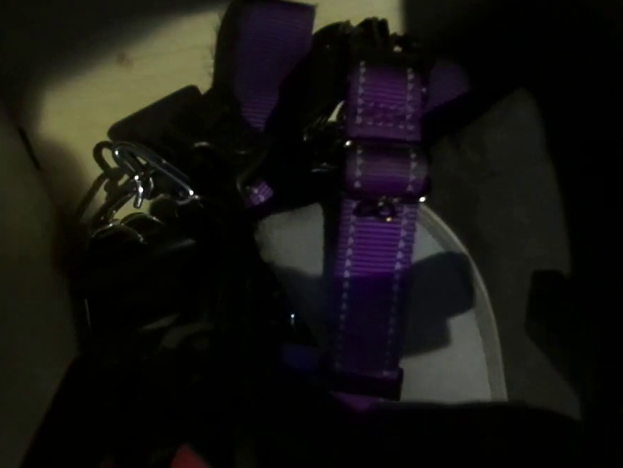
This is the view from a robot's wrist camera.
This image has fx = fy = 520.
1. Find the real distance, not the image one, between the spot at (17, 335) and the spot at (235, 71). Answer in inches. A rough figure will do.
approximately 5 inches
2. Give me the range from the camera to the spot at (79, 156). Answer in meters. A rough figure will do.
approximately 0.23 meters
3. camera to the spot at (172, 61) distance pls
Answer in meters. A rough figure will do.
approximately 0.22 meters
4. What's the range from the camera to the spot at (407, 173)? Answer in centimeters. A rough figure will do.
approximately 16 centimeters
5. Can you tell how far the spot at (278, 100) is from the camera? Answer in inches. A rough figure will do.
approximately 8 inches
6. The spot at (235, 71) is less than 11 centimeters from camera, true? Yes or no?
no
